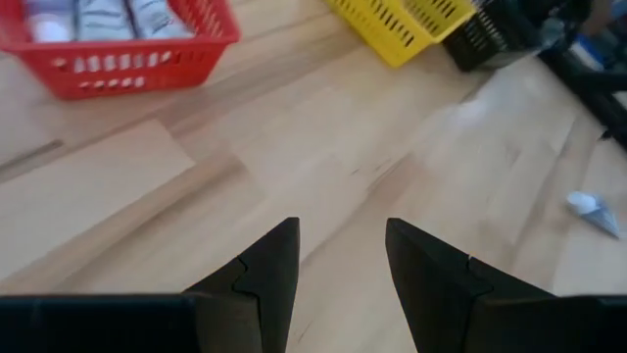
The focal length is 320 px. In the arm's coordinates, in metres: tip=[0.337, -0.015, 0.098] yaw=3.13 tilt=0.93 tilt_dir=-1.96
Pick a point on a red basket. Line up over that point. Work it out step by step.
Red basket: pixel (94, 69)
Going straight down, the gripper lands at: (258, 283)
Offset right in the image ≈ -0.109 m
Offset up in the image ≈ 0.096 m
Image right, in the arm's axes = (cos(yaw), sin(yaw)) = (cos(3.13), sin(3.13)) = (-1.000, 0.012)
Image up, in the arm's axes = (-sin(yaw), cos(yaw)) = (-0.012, -1.000)
Move = offset right × image right + offset up × image up = -0.109 × (-1.000, 0.012) + 0.096 × (-0.012, -1.000) = (0.108, -0.097) m
Target = tip + move = (0.337, -0.015) + (0.108, -0.097) = (0.445, -0.112) m
Length of the move = √(0.108² + (-0.097)²) = 0.145 m
Already lined up (within 0.02 m)? 0.145 ≥ 0.02, so no
